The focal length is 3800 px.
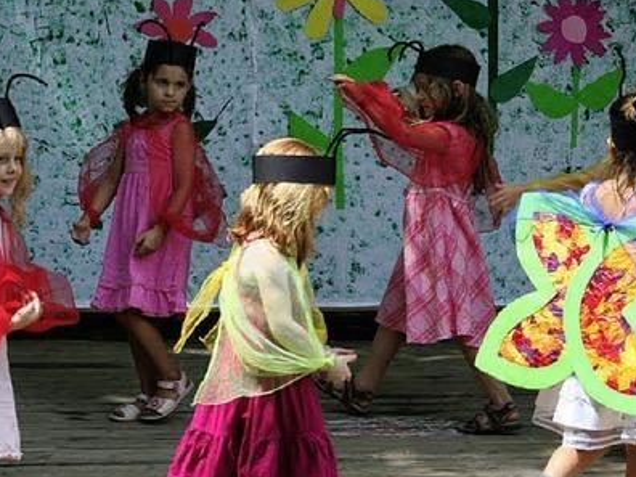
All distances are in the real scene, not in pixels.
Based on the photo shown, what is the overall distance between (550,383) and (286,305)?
86cm

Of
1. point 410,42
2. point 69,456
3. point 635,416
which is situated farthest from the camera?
point 410,42

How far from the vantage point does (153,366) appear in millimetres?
15454

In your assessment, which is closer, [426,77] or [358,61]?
[426,77]

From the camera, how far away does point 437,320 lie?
1527cm

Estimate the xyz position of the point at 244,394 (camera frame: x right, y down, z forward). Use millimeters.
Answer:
(-210, 448, 10929)

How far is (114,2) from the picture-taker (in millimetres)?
17622

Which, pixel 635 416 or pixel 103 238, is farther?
pixel 103 238

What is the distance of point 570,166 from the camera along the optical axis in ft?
59.7

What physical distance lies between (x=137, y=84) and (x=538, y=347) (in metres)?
4.69

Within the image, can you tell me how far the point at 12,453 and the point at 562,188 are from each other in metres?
2.89

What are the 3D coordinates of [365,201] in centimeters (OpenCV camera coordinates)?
(23, -18, 1815)

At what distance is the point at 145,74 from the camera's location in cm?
1542

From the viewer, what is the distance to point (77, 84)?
1768 centimetres

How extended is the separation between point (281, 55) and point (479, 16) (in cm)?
96

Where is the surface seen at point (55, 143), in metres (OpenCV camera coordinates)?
(-1.22, -0.44, 17.72)

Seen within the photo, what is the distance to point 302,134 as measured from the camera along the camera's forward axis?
1792 cm

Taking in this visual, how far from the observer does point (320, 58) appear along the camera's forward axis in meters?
17.9

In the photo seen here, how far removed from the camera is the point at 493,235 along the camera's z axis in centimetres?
1819

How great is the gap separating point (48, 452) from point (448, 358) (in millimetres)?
4183

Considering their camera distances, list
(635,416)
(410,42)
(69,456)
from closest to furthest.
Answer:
(635,416)
(69,456)
(410,42)

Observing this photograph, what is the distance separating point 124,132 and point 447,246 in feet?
4.62

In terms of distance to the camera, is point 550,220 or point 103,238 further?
point 103,238
